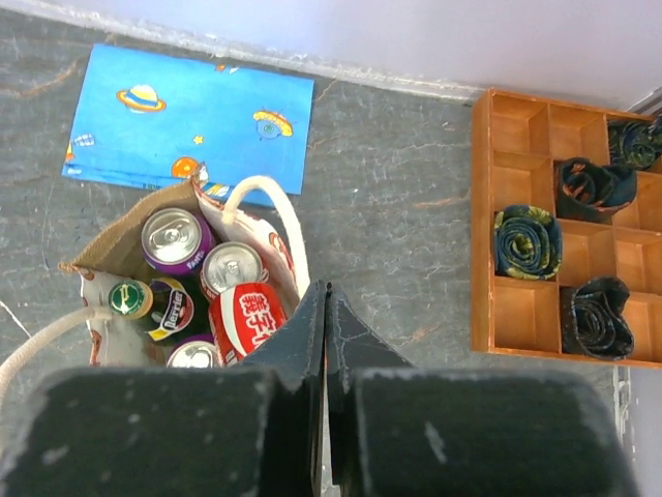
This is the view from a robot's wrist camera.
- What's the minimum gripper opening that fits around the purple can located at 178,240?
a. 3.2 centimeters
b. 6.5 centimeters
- b. 6.5 centimeters
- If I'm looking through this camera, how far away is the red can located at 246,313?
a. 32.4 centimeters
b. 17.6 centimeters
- a. 32.4 centimeters
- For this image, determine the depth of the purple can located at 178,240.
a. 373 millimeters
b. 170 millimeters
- a. 373 millimeters
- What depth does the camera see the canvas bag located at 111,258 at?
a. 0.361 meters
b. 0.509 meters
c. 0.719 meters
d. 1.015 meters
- a. 0.361 meters
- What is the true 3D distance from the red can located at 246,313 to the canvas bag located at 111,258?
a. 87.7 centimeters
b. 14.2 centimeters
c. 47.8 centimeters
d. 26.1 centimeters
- b. 14.2 centimeters
